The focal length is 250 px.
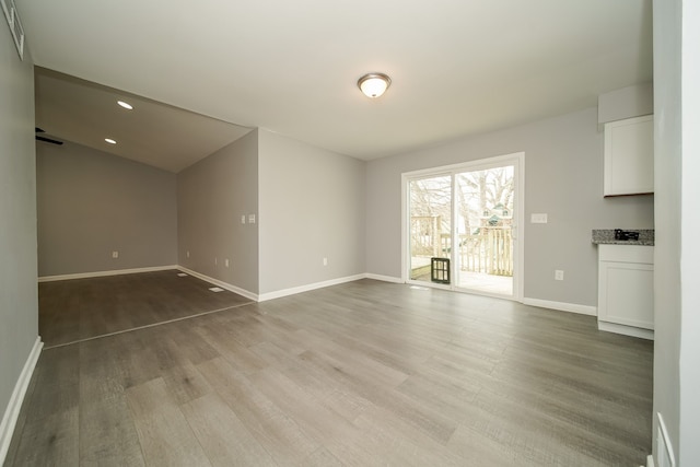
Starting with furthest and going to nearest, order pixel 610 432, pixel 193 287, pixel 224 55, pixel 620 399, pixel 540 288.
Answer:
pixel 193 287 > pixel 540 288 > pixel 224 55 > pixel 620 399 > pixel 610 432

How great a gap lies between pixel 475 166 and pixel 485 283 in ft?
6.80

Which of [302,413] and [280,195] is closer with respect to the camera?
[302,413]

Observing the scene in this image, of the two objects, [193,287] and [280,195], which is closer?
[280,195]

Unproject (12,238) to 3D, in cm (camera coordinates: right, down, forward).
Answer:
(-203, 3, 150)

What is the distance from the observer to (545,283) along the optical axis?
10.4 feet

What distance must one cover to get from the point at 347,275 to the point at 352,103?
306cm

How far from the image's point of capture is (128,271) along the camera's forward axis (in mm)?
5812

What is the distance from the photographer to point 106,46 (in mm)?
1922

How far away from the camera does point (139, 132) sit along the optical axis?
418 cm

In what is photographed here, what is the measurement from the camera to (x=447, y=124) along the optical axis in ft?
10.8

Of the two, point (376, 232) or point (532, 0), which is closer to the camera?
point (532, 0)

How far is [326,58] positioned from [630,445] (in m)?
2.97

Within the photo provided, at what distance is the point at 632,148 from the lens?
2.49 meters

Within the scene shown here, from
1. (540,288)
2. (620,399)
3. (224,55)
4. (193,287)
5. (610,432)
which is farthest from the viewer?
(193,287)

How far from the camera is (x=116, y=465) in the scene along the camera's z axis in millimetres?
1083

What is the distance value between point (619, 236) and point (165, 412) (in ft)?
13.4

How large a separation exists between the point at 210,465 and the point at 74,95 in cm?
458

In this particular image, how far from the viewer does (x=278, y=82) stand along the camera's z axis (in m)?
2.37

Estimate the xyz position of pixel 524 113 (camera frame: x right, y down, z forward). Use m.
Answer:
(2.08, -1.44, 2.97)

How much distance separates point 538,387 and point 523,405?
0.84 feet

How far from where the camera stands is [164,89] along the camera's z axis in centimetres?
250

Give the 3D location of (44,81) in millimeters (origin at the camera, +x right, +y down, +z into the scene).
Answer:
(-3552, -1766, 2895)
